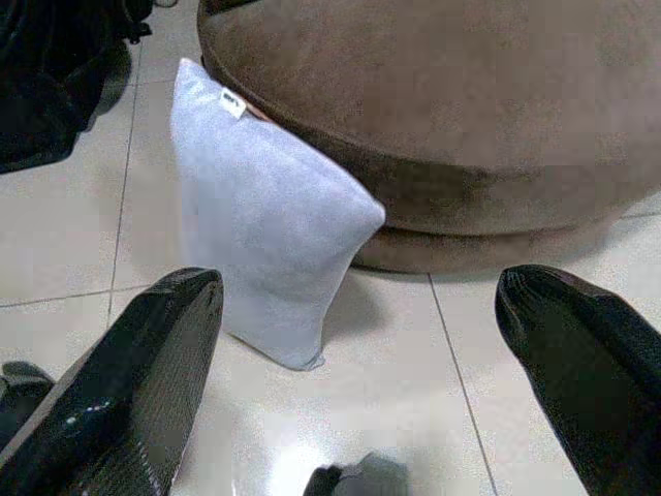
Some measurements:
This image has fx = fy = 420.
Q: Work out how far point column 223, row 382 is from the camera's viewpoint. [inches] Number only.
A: 26.1
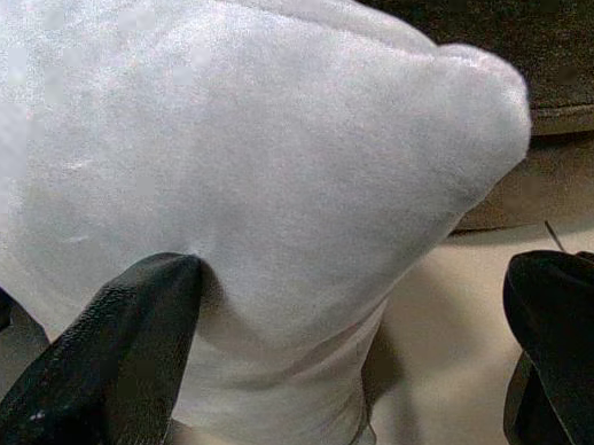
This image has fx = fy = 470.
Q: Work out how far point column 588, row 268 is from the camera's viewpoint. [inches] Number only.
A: 3.1
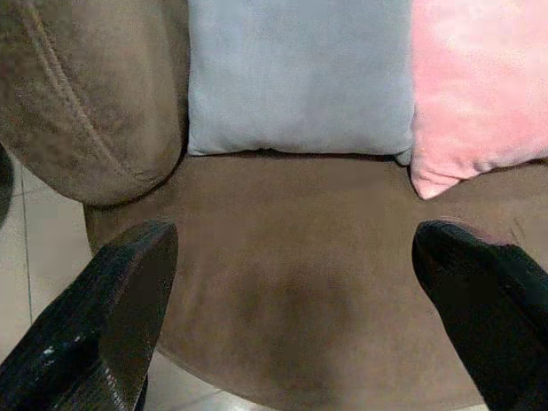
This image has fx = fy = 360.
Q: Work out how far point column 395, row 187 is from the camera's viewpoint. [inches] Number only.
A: 14.8
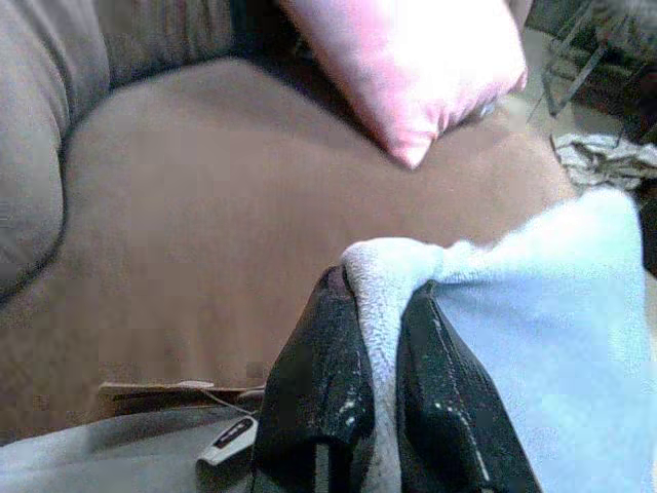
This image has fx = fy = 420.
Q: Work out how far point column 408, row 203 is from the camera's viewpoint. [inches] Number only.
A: 13.3
